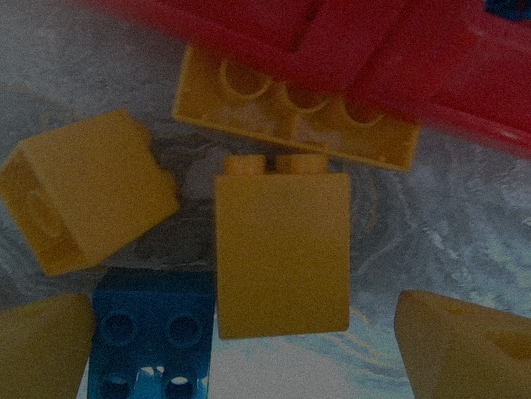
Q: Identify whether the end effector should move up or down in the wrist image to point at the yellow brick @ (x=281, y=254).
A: up
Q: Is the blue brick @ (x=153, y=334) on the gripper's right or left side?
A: left
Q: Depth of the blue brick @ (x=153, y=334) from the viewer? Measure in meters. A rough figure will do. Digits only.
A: 0.10
